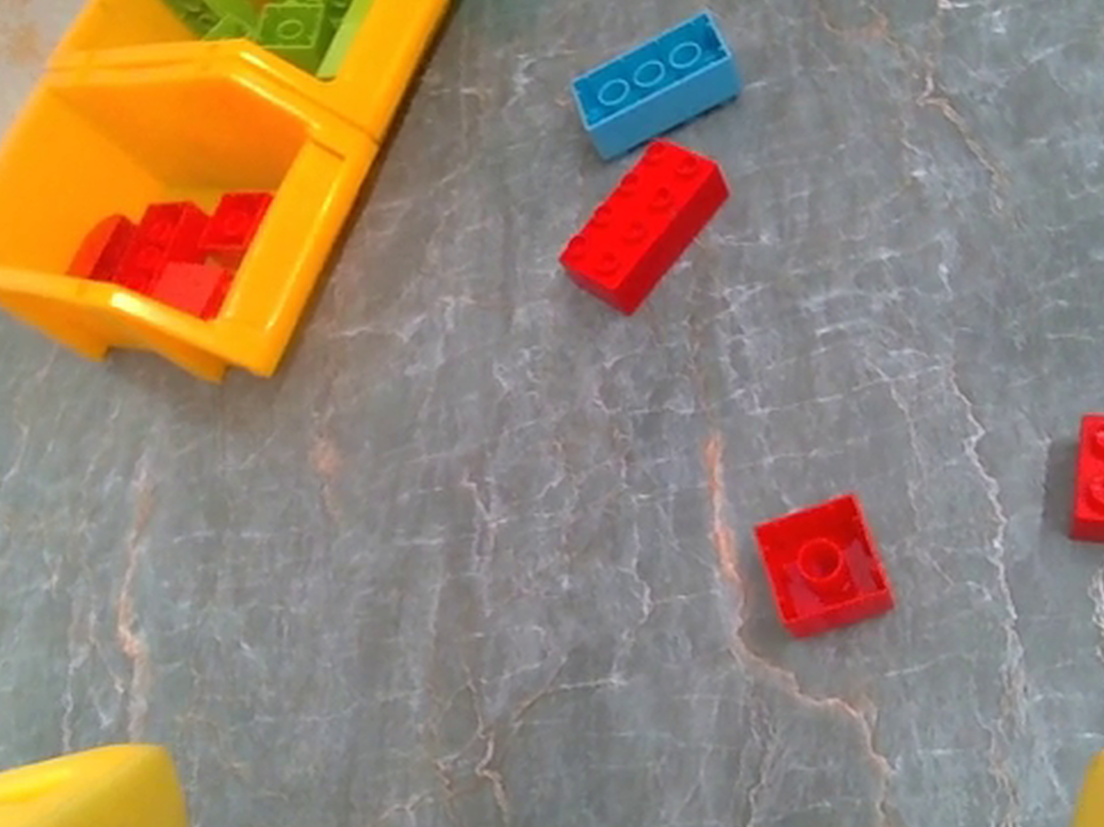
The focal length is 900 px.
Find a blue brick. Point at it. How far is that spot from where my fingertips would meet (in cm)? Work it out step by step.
Where the fingertips would meet: pixel (625, 789), depth ≈ 9.4 cm
Blue brick: pixel (674, 76), depth ≈ 37.2 cm
Ahead = object depth - fingertip depth = 37.2 - 9.4 = 27.8 cm
Right of the fingertips ≈ 2.4 cm
Down from the fingertips ≈ -19.1 cm
Distance = sqrt(ahead^2 + right^2 + down^2) = sqrt(27.8^2 + 2.4^2 + (-19.1)^2) = 33.8 cm
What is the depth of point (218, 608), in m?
0.367
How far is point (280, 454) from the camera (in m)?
0.388
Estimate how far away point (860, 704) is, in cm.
26.3
